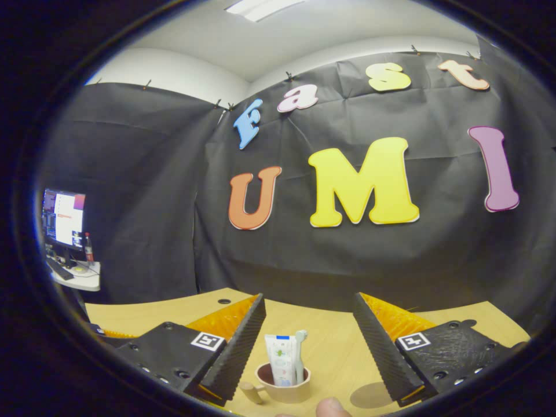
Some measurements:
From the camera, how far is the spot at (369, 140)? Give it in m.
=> Roughly 0.581 m.
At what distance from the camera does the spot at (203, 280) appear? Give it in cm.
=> 100.5 cm from the camera.
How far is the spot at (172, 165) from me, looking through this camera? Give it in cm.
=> The camera is 105.7 cm from the spot at (172, 165).
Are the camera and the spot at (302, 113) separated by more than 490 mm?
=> yes
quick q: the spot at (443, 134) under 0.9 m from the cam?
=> yes
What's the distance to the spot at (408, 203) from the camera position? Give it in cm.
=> It's roughly 45.9 cm from the lens.
